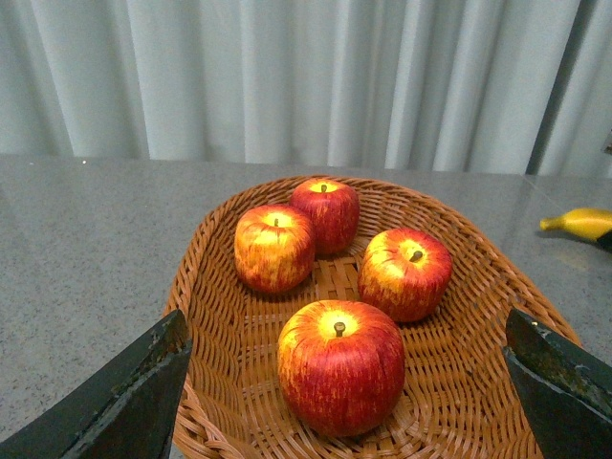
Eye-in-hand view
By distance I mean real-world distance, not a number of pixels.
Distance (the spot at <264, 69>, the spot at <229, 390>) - 494 millimetres
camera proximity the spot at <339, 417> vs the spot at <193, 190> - the spot at <339, 417>
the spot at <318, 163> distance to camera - 688 millimetres
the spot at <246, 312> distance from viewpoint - 309 millimetres
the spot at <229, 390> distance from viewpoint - 233 millimetres
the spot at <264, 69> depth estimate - 581 millimetres
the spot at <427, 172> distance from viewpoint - 646 millimetres
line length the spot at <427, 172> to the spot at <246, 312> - 455 millimetres
